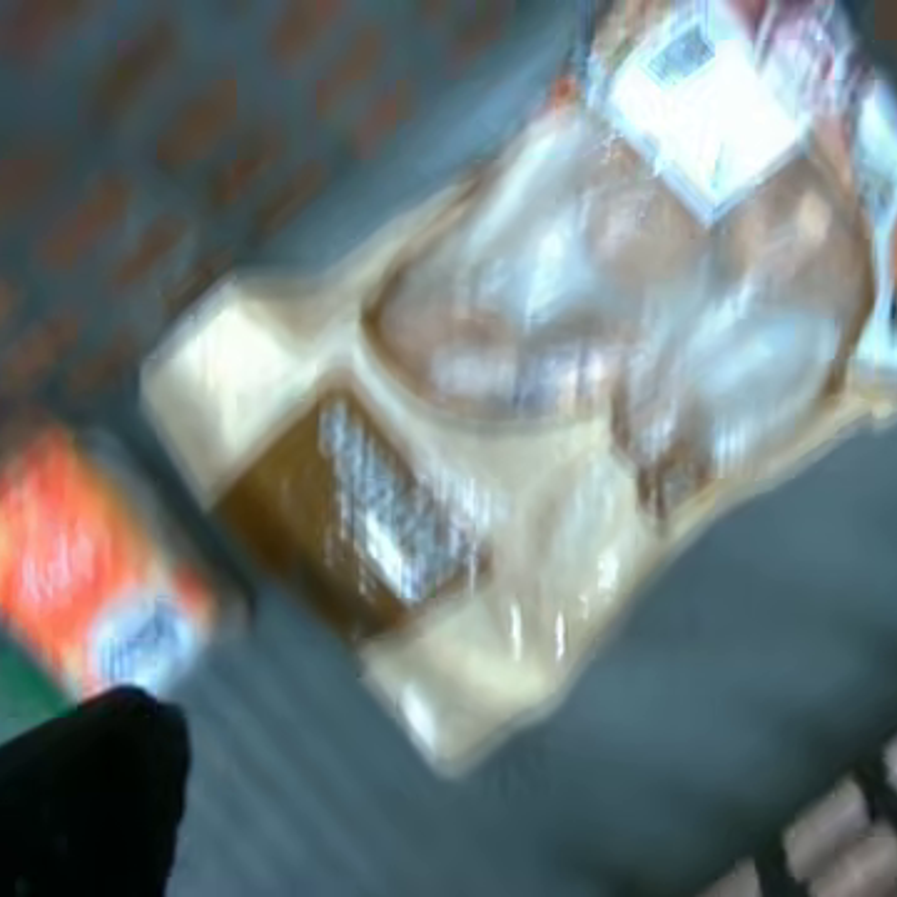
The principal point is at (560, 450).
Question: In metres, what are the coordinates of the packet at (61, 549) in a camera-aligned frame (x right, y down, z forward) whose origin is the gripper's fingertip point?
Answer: (-0.142, -0.005, 0.136)

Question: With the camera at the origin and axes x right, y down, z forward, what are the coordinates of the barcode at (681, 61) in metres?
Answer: (0.034, -0.108, 0.222)

